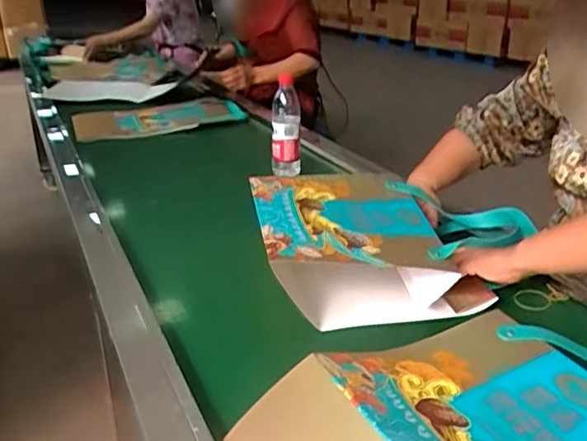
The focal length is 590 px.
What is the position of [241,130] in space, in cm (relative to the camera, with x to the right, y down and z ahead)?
(-19.0, -32.4, 213.5)

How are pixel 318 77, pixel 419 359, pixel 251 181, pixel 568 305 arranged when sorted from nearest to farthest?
1. pixel 419 359
2. pixel 568 305
3. pixel 251 181
4. pixel 318 77

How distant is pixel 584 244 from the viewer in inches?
30.29

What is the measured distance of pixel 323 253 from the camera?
2.590 ft

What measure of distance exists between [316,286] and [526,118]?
2.128 feet

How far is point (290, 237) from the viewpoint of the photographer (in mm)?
821

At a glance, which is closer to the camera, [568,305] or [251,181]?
[568,305]

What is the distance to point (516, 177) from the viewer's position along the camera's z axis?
122.2 centimetres

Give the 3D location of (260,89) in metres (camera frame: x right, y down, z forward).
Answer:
(-0.147, -0.591, 2.666)

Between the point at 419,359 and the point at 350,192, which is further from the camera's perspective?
the point at 350,192

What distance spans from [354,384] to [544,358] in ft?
0.768

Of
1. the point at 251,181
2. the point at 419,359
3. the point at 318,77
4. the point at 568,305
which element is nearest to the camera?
the point at 419,359

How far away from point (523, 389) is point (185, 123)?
1.628m

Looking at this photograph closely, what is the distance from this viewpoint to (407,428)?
1.754ft

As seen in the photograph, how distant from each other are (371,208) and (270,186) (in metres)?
0.176

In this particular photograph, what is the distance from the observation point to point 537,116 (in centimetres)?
116.5

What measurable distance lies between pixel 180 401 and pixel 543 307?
557 millimetres

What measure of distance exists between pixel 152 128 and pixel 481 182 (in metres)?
1.142

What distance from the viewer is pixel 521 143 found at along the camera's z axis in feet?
3.898

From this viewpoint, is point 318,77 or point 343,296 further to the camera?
point 318,77

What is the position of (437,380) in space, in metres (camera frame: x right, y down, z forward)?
(0.151, 0.168, 0.620)

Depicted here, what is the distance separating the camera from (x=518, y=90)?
45.99 inches

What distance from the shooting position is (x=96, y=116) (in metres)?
2.214
